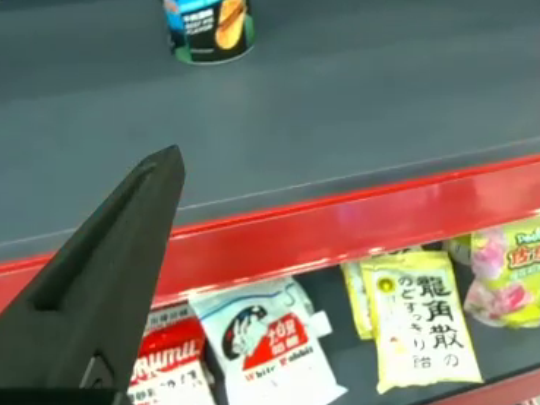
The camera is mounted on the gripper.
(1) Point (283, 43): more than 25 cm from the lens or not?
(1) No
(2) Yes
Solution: (2) Yes
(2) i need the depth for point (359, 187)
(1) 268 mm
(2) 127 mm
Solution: (1) 268 mm
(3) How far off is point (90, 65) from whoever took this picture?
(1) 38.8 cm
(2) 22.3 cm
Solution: (1) 38.8 cm
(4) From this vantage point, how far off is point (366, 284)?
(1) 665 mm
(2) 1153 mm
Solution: (1) 665 mm
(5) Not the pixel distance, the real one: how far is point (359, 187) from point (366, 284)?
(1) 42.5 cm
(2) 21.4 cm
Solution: (1) 42.5 cm
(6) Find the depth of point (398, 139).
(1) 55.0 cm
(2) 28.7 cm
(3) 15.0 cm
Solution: (2) 28.7 cm
